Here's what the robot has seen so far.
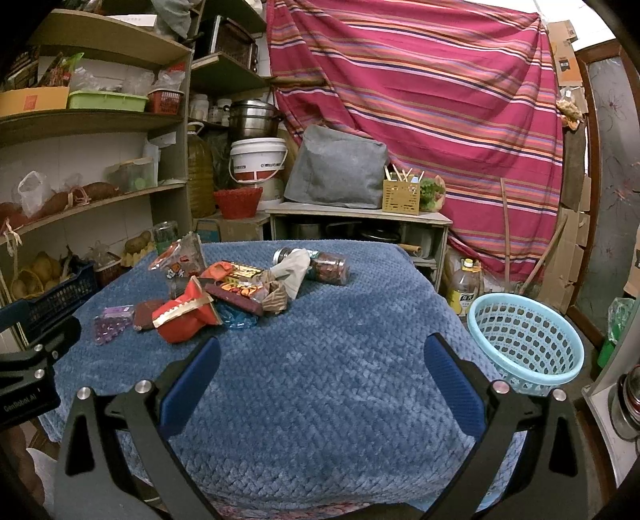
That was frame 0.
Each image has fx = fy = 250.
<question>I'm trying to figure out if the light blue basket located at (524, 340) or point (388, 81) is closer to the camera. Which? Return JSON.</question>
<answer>{"answer": "light blue basket located at (524, 340)"}</answer>
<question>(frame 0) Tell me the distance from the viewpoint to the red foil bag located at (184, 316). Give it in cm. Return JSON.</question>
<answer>{"answer_cm": 28.2}</answer>
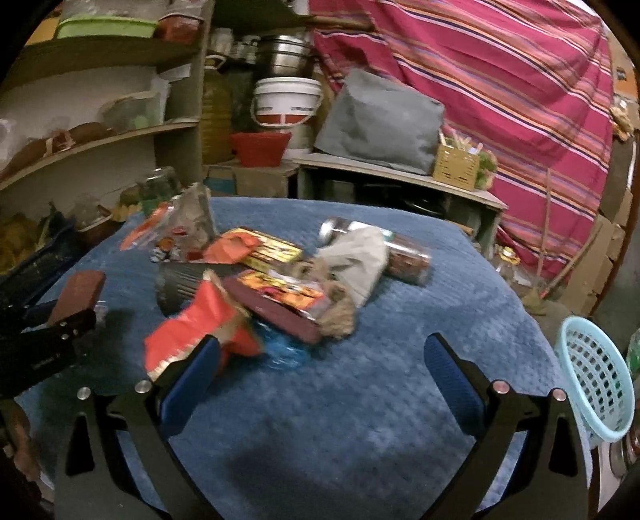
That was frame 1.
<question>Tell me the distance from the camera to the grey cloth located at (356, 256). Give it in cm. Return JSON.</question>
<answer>{"answer_cm": 27.5}</answer>
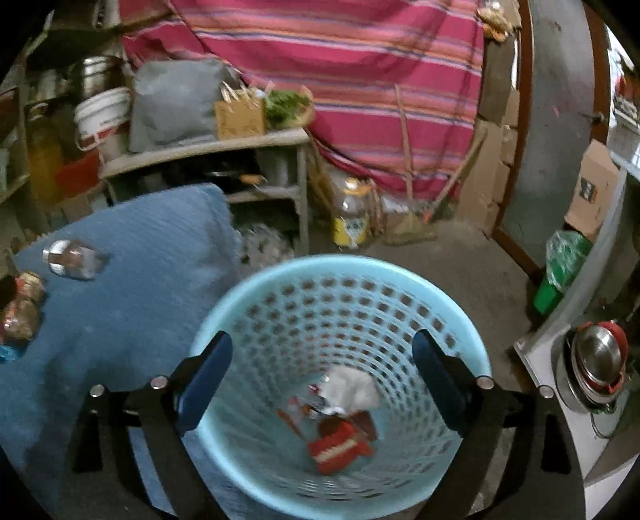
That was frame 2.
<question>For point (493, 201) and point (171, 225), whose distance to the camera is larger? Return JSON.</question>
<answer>{"answer": "point (493, 201)"}</answer>
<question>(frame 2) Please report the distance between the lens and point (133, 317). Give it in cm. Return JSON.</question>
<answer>{"answer_cm": 19.4}</answer>
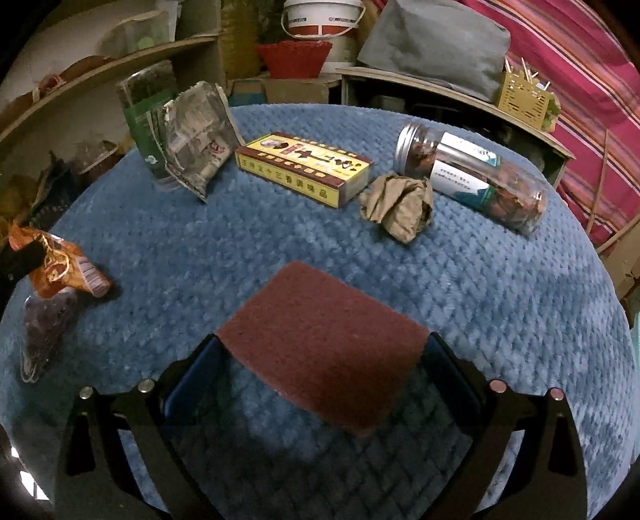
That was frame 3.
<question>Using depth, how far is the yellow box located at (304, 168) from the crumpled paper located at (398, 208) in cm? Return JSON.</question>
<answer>{"answer_cm": 8.3}</answer>
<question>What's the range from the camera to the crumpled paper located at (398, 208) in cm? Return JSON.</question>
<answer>{"answer_cm": 14.9}</answer>
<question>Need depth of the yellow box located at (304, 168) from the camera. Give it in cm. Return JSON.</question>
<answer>{"answer_cm": 18.6}</answer>
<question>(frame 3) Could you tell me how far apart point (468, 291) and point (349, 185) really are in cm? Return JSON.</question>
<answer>{"answer_cm": 11.5}</answer>
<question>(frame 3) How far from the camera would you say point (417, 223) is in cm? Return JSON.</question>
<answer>{"answer_cm": 14.9}</answer>
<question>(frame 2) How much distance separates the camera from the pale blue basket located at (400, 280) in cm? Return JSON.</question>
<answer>{"answer_cm": 26.3}</answer>
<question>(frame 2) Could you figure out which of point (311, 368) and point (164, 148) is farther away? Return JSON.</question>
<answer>{"answer": "point (164, 148)"}</answer>
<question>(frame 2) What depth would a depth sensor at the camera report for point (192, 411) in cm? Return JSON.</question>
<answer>{"answer_cm": 6.5}</answer>
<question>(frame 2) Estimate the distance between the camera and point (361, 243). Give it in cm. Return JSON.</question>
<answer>{"answer_cm": 115.4}</answer>
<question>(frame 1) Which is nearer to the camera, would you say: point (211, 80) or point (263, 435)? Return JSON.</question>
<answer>{"answer": "point (263, 435)"}</answer>
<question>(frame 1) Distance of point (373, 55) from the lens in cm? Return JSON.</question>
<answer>{"answer_cm": 80.9}</answer>
